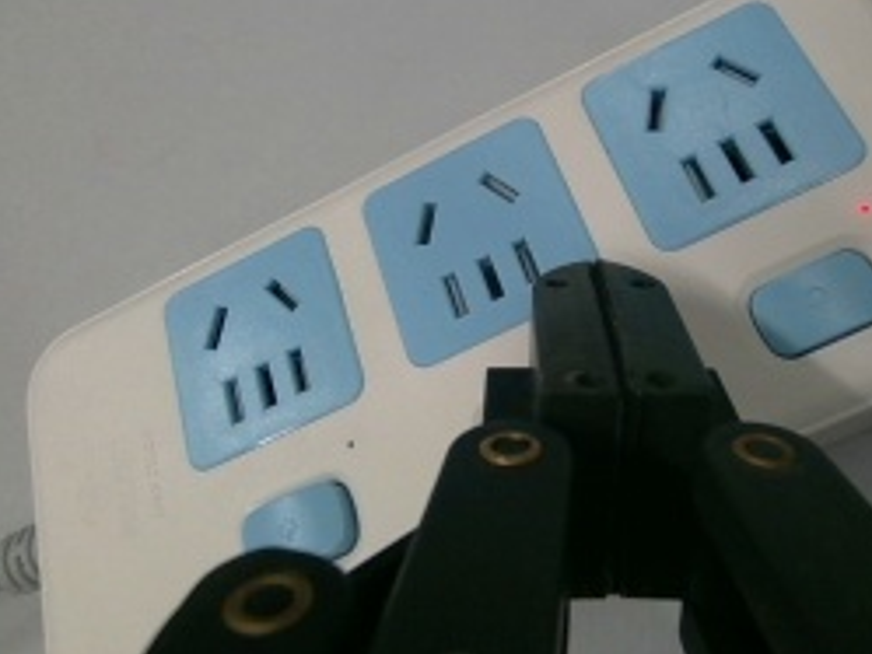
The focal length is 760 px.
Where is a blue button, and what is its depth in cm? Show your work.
Position in the image: (821, 302)
Opposite edges: (802, 264), (836, 337)
Apparent span = sqrt((836 - 802)**2 + (337 - 264)**2) = 81 px
Actual span ~ 1.1 cm
Distance = focal length * actual span / apparent span = 760 * 1.1 / 81 = 10.3 cm
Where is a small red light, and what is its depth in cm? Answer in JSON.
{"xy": [866, 211], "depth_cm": 10.6}
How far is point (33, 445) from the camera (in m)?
0.136
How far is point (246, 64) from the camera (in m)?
0.195
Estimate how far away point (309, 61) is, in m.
0.188
